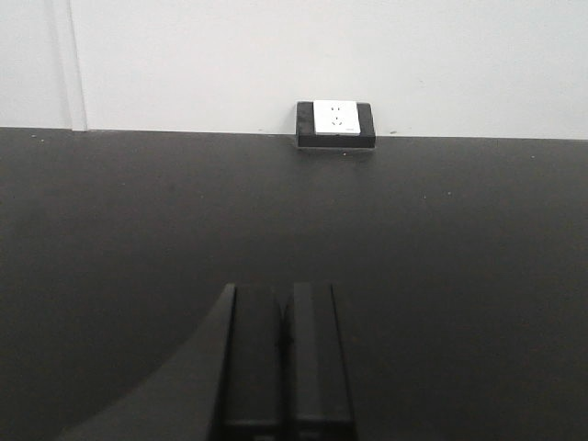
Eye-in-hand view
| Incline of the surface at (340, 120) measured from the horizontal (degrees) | 32 |
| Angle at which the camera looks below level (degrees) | 27 |
